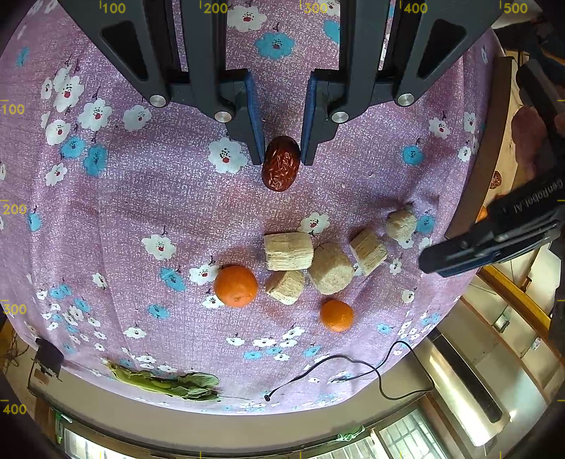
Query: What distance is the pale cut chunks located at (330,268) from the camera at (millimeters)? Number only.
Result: 153
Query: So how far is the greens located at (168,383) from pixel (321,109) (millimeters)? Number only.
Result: 369
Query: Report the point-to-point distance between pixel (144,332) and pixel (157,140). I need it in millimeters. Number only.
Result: 198
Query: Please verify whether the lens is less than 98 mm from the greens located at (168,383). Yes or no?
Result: no
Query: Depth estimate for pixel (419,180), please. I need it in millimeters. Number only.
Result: 165
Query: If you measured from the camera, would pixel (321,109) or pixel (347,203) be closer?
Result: pixel (321,109)
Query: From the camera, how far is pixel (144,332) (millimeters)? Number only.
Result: 174
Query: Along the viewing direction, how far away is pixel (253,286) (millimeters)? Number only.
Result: 157
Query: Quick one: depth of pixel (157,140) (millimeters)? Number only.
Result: 114
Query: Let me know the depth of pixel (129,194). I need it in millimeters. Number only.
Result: 122
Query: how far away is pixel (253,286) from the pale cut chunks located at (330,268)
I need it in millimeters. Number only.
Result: 59
